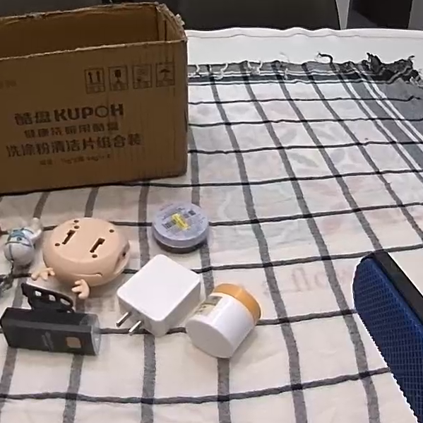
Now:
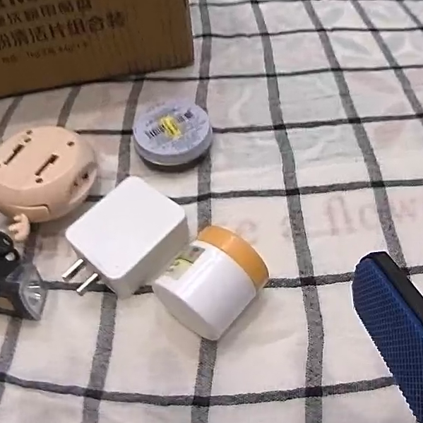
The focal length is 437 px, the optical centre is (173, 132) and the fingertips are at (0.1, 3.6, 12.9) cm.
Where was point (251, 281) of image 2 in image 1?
[252, 318]
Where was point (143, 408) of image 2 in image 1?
[184, 406]
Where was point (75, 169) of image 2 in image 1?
[118, 249]
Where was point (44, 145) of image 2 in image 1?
[91, 231]
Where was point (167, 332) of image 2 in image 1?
[192, 357]
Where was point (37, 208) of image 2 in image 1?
[93, 276]
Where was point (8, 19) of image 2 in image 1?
[51, 131]
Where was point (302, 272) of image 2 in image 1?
[279, 315]
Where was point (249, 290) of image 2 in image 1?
[250, 325]
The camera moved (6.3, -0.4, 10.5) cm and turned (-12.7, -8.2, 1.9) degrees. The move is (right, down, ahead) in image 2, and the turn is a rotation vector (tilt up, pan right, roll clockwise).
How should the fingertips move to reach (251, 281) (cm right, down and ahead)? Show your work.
Match in image 1: (252, 318)
Lens distortion: too large to triangulate
Depth by eye ≈ 18.2 cm
Right of the camera ≈ 3.4 cm
Down from the camera ≈ 6.5 cm
Offset = (right, down, depth) - fingertips = (3.4, 6.5, 18.2) - (0.1, 3.6, 12.9) = (3.3, 2.9, 5.3) cm
Would the fingertips close on that exact spot? no
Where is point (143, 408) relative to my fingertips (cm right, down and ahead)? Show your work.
Match in image 1: (184, 406)
Lens distortion: too large to triangulate
Depth by eye ≈ 17.0 cm
Right of the camera ≈ -1.4 cm
Down from the camera ≈ 12.6 cm
Offset = (right, down, depth) - fingertips = (-1.4, 12.6, 17.0) - (0.1, 3.6, 12.9) = (-1.5, 9.0, 4.1) cm
Would the fingertips close on that exact spot? no
